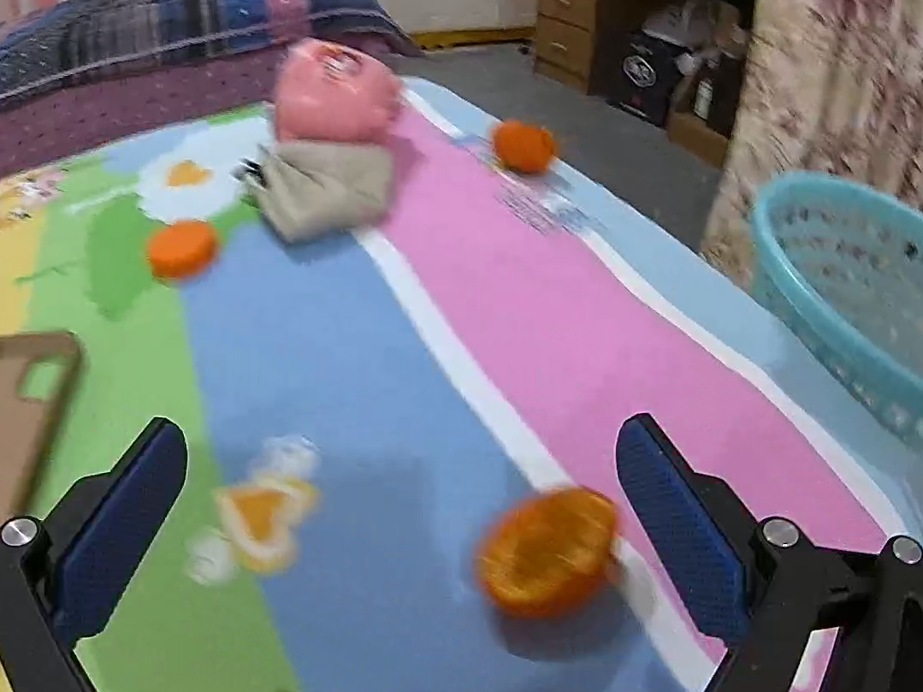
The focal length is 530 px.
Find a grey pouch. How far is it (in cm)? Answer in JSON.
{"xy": [310, 187], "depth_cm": 28.5}
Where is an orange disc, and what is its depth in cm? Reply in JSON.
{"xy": [547, 554], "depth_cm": 12.5}
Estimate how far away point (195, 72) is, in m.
0.94
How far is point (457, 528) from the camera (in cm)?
15.4
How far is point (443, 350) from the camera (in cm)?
21.5
